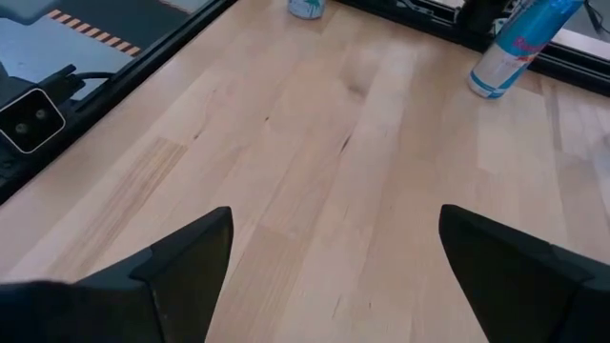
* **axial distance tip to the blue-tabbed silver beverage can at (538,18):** 27.3 cm
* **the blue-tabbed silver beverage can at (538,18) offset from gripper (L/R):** 24.2 cm to the right
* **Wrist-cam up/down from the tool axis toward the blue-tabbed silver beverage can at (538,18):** Up
